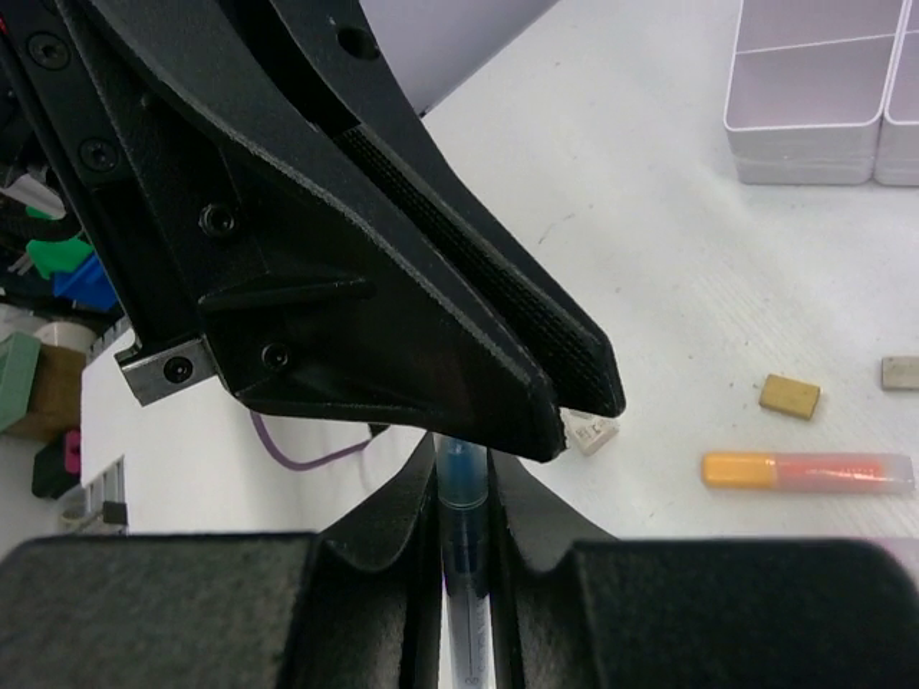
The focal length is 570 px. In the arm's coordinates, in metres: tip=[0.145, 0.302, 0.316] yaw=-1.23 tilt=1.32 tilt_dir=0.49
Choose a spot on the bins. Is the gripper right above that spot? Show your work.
Bins: at (804, 108)
Going straight down, the gripper lands at: (465, 421)
Gap right in the picture ≈ 0.125 m
Gap up in the picture ≈ 0.266 m
Picture right, in the arm's axes = (cos(yaw), sin(yaw)) = (cos(-1.23), sin(-1.23)) = (0.334, -0.942)
Picture up, in the arm's axes = (-sin(yaw), cos(yaw)) = (0.942, 0.334)
Move = gap right × picture right + gap up × picture up = 0.125 × (0.334, -0.942) + 0.266 × (0.942, 0.334) = (0.292, -0.029) m
New position = tip + move = (0.145, 0.302) + (0.292, -0.029) = (0.437, 0.273) m
Distance to move = √(0.292² + (-0.029)²) = 0.293 m
Lined up (within 0.02 m)? 0.293 ≥ 0.02, so no
